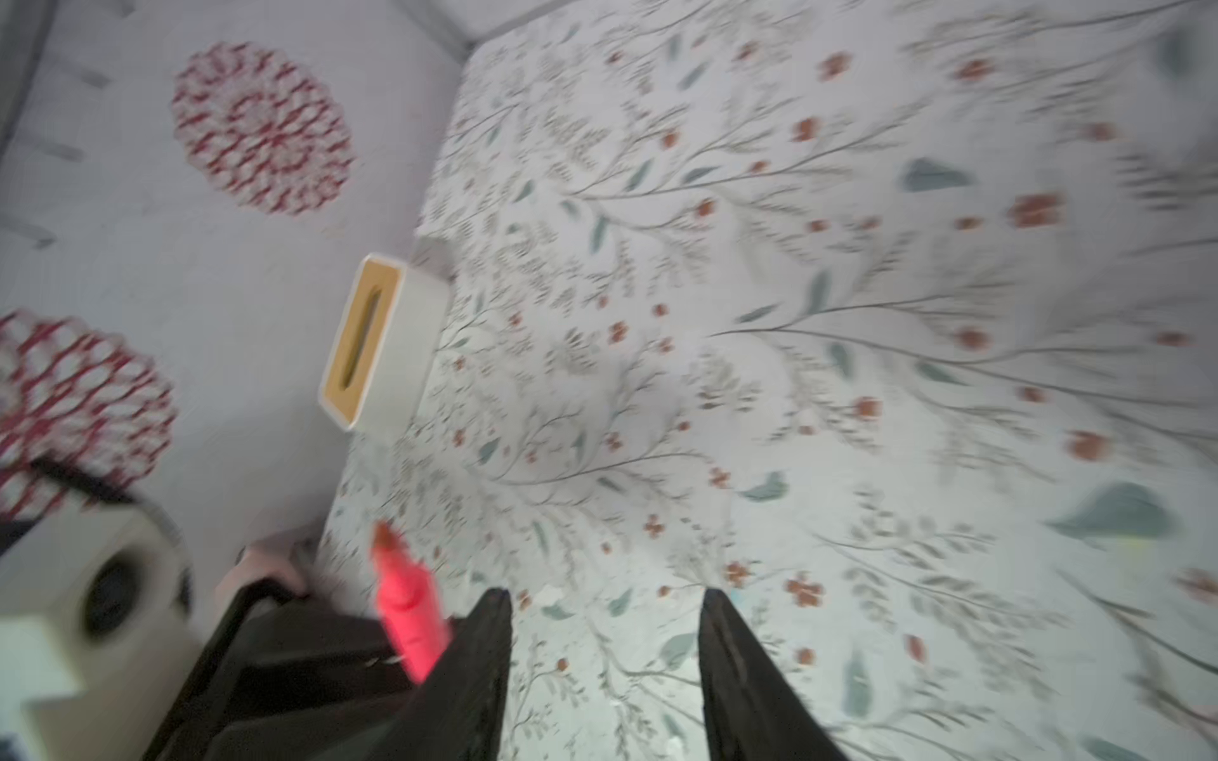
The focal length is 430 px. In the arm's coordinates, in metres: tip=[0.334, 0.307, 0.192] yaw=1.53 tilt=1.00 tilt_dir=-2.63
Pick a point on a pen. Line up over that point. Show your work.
Pen: at (408, 612)
Where the gripper would land: (810, 561)
Error right in the image ≈ -0.061 m
Error up in the image ≈ -0.004 m
Image right, in the arm's axes = (cos(yaw), sin(yaw)) = (cos(1.53), sin(1.53)) = (0.041, 0.999)
Image up, in the arm's axes = (-sin(yaw), cos(yaw)) = (-0.999, 0.041)
Move = error right * image right + error up * image up = -0.061 * (0.041, 0.999) + (-0.004) * (-0.999, 0.041) = (0.001, -0.061) m
Target = tip + move = (0.334, 0.307) + (0.001, -0.061) = (0.335, 0.246) m
Distance to move = sqrt(0.001^2 + (-0.061)^2) = 0.061 m
Lined up to begin with (within 0.02 m)? 0.061 >= 0.02, so no
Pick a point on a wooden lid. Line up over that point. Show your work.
Wooden lid: at (376, 343)
Where the gripper would land: (810, 561)
Error right in the image ≈ -0.387 m
Error up in the image ≈ 0.190 m
Image right, in the arm's axes = (cos(yaw), sin(yaw)) = (cos(1.53), sin(1.53)) = (0.041, 0.999)
Image up, in the arm's axes = (-sin(yaw), cos(yaw)) = (-0.999, 0.041)
Move = error right * image right + error up * image up = -0.387 * (0.041, 0.999) + 0.190 * (-0.999, 0.041) = (-0.206, -0.379) m
Target = tip + move = (0.334, 0.307) + (-0.206, -0.379) = (0.128, -0.072) m
Distance to move = sqrt((-0.206)^2 + (-0.379)^2) = 0.431 m
Lined up to begin with (within 0.02 m)? 0.431 >= 0.02, so no
